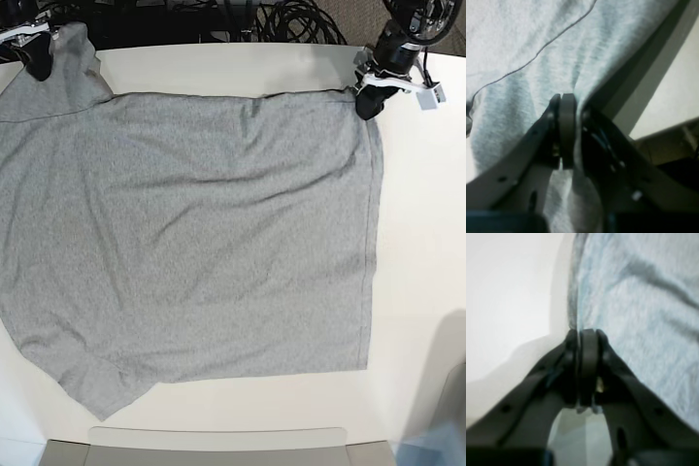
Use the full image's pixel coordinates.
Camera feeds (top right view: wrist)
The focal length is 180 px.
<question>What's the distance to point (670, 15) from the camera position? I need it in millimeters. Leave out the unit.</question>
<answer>104</answer>
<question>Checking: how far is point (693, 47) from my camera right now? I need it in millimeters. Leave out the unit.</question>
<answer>99</answer>
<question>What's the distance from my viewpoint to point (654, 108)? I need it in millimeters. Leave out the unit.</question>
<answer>104</answer>
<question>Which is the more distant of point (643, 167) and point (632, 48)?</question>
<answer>point (632, 48)</answer>
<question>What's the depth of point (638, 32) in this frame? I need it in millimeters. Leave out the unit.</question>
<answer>104</answer>
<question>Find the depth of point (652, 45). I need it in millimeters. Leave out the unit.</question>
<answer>106</answer>
